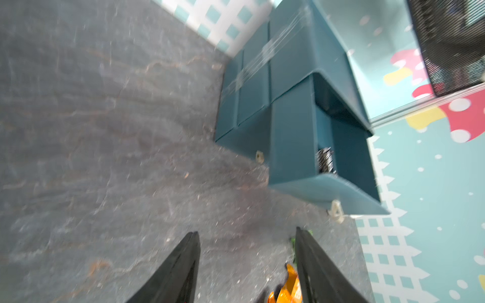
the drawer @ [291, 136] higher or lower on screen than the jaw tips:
higher
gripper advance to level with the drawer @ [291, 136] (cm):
10.6
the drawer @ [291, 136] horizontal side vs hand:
right
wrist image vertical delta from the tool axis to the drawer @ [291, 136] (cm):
1.5 up
